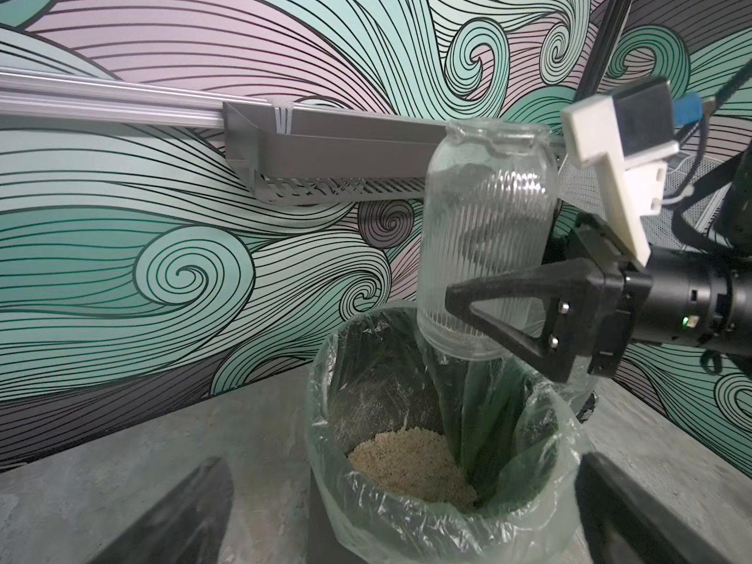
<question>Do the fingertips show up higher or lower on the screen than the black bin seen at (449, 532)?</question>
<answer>Higher.</answer>
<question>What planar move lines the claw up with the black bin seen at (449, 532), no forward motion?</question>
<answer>Right by 2.6cm and down by 12.3cm.</answer>
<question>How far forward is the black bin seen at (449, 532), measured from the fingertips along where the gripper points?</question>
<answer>4.9cm.</answer>
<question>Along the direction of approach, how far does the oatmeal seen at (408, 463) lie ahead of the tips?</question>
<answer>21.0cm.</answer>
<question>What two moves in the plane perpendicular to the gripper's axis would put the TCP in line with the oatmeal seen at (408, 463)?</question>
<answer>Right by 0.6cm and down by 29.3cm.</answer>
